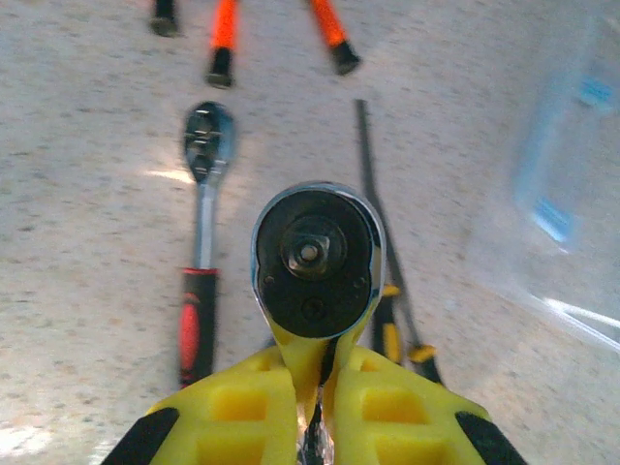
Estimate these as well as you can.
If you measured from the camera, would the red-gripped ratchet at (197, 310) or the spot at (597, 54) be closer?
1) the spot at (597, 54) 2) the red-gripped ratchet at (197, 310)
2) the red-gripped ratchet at (197, 310)

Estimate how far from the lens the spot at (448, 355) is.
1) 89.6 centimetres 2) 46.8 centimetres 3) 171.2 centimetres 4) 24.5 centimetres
4) 24.5 centimetres

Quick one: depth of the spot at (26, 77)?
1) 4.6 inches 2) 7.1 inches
2) 7.1 inches

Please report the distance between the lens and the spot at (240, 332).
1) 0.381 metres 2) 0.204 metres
2) 0.204 metres

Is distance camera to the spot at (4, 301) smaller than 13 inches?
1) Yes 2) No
1) Yes

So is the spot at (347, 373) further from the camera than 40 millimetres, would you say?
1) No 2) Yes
2) Yes

